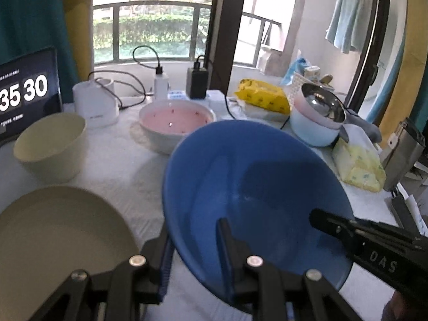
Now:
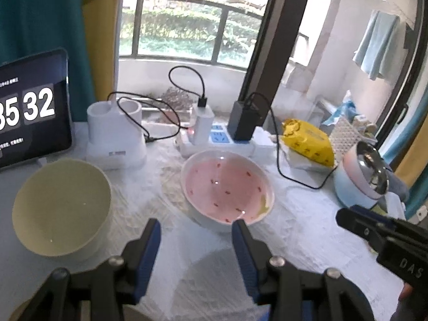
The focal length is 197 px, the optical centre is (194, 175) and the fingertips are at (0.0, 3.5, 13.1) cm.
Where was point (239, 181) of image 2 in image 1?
[191, 121]
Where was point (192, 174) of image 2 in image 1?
[150, 117]
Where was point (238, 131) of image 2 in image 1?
[192, 90]
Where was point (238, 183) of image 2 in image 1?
[191, 123]
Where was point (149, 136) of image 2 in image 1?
[122, 105]
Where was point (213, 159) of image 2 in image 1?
[167, 106]
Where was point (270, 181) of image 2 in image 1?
[214, 115]
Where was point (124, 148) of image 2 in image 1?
[101, 113]
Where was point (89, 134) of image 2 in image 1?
[74, 109]
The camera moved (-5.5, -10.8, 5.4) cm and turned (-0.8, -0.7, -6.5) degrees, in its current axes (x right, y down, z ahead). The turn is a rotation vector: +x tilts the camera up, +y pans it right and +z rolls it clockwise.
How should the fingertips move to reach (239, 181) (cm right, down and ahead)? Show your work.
Match in image 1: (191, 121)
Lens distortion: small
Without the rotation = (191, 121) rotated by (0.8, 0.7, 6.5) degrees = (200, 118)
Disparity in y = 118 - 181 = -63 px
Pixels from centre = 118 - 175 = -57 px
Depth = (focal length · move down - pixels from centre · move ahead) / disparity = (197 · (-10.8) - (-57) · 5.4) / (-63) = (-2127.6 - (-307.8)) / (-63) = -1819.8 / (-63) = 28.9 cm
Right of the camera ≈ 6.8 cm
Down from the camera ≈ 0.8 cm
From the fingertips = (right, down, depth) - fingertips = (6.8, 0.8, 28.9) - (0.0, 3.5, 13.1) = (6.8, -2.7, 15.8) cm
Is that point where the fingertips would close? no
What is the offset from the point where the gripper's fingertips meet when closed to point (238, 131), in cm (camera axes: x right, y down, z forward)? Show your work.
Match in image 1: (192, 90)
Lens distortion: too large to triangulate
Depth ≈ 33.4 cm
Right of the camera ≈ 7.7 cm
Down from the camera ≈ -7.8 cm
From the fingertips = (right, down, depth) - fingertips = (7.7, -7.8, 33.4) - (0.0, 3.5, 13.1) = (7.7, -11.3, 20.3) cm
Is that point where the fingertips would close? no
